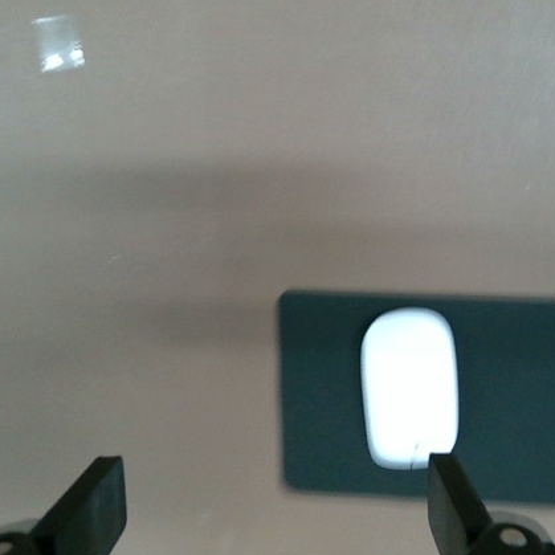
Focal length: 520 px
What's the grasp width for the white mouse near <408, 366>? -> 6.1 centimeters
